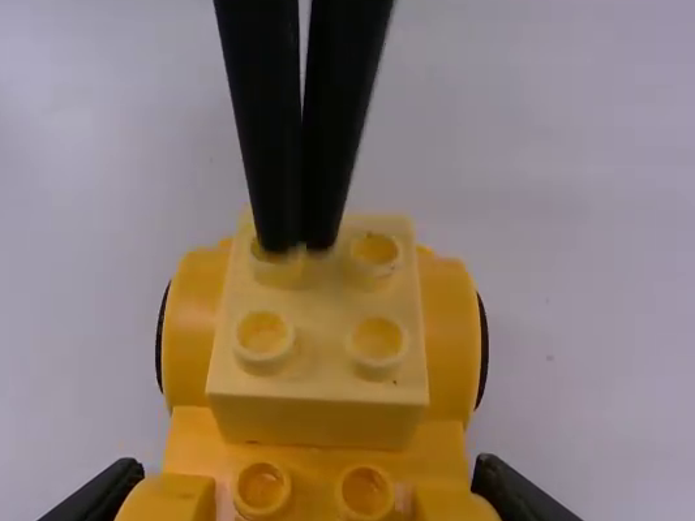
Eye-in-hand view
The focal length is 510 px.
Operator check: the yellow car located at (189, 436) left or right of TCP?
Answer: left
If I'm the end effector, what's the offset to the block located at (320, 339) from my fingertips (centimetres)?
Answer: 0.2 to the right, 3.4 up and 0.4 back
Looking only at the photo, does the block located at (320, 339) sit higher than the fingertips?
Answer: yes
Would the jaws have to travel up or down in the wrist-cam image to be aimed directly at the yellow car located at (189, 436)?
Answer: up
